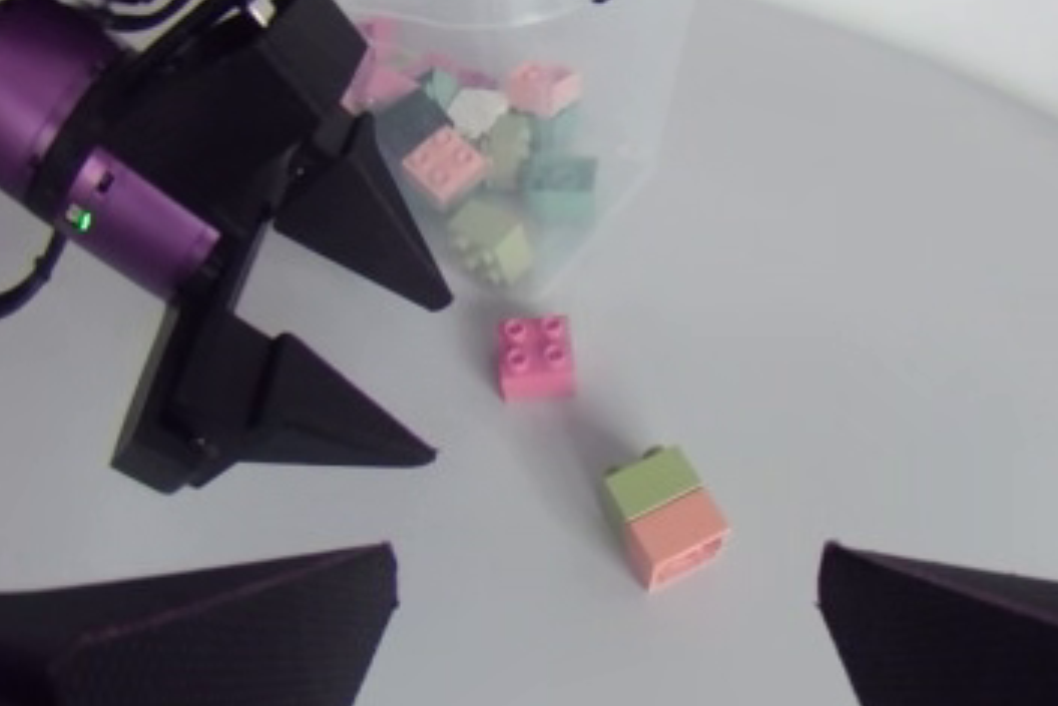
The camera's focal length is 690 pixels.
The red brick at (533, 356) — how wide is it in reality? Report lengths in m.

To fit around the red brick at (533, 356), the fingers should spread 0.032 m.

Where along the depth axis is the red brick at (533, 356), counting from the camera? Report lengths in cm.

In this image, the depth of the red brick at (533, 356) is roughly 28.9 cm.

